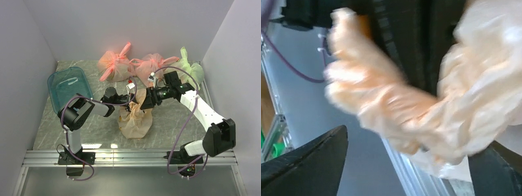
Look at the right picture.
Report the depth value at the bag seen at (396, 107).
around 13 cm
